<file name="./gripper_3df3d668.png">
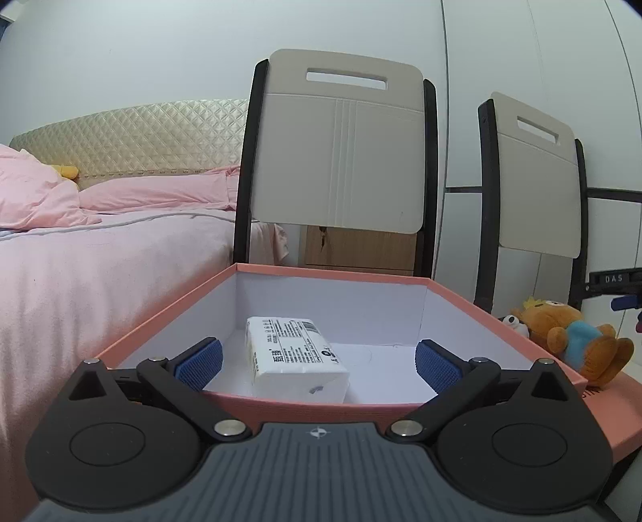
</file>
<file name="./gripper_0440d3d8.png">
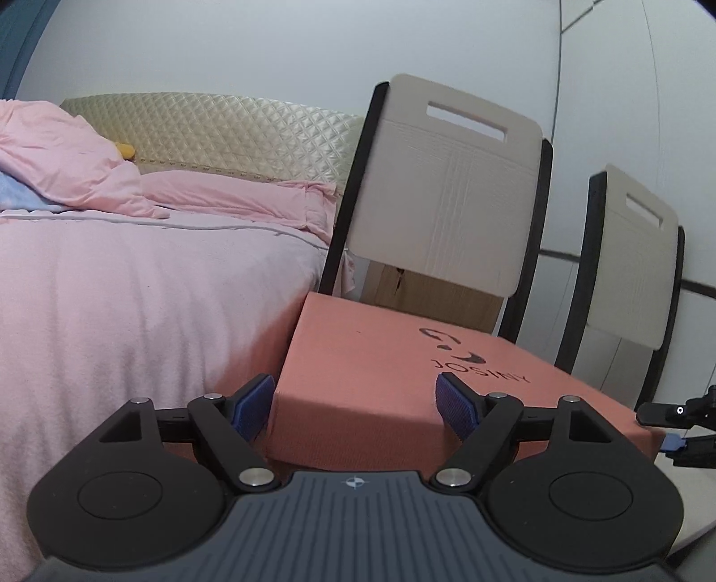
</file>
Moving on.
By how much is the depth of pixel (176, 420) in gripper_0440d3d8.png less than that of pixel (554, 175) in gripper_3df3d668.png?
16.1 inches.
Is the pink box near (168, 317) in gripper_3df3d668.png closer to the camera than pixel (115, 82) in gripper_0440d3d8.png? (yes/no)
Yes.
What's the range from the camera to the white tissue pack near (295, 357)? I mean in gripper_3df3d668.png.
10.8 inches.
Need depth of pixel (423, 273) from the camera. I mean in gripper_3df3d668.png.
19.6 inches.
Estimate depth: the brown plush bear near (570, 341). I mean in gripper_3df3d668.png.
11.3 inches.
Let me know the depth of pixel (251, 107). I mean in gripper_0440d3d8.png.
45.1 inches.
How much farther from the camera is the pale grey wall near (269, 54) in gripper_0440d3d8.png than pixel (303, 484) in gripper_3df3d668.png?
44.3 inches.
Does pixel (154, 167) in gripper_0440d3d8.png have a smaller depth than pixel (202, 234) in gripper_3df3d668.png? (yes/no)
No.
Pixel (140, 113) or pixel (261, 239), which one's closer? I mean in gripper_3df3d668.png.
Pixel (261, 239).
